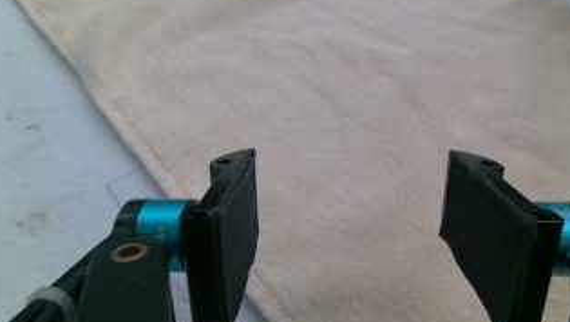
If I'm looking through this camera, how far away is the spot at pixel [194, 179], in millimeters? Approximately 178 mm
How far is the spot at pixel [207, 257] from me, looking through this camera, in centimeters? Approximately 7.5 cm
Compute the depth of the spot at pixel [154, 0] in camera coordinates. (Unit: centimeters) Approximately 27.9 cm
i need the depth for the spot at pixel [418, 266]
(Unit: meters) Approximately 0.155 m
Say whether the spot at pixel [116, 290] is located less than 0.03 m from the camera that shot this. No
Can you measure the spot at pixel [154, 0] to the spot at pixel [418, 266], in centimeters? Approximately 24.5 cm
